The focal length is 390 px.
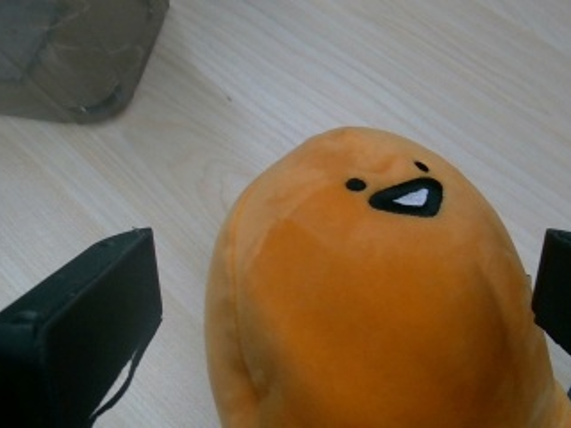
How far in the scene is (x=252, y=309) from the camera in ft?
0.31

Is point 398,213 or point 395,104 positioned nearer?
point 398,213

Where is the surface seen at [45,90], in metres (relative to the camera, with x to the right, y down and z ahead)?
(-0.155, -0.081, 0.262)

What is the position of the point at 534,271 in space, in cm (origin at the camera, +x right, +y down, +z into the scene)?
(13.9, 3.2, 20.6)

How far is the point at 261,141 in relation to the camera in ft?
0.80

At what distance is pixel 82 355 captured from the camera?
6.3 centimetres

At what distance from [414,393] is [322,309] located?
27mm

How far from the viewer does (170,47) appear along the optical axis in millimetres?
271

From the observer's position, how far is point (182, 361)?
0.20 meters

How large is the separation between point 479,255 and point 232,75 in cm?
21.3

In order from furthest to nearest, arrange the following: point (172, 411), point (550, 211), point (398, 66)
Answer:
1. point (398, 66)
2. point (550, 211)
3. point (172, 411)

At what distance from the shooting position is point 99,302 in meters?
0.07

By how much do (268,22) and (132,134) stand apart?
0.12 meters

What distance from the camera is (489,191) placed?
224mm

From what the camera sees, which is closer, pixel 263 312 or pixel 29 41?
pixel 263 312

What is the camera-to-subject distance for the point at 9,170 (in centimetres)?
24.3

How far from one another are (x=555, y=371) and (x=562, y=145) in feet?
0.45

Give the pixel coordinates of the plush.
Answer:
(372, 295)
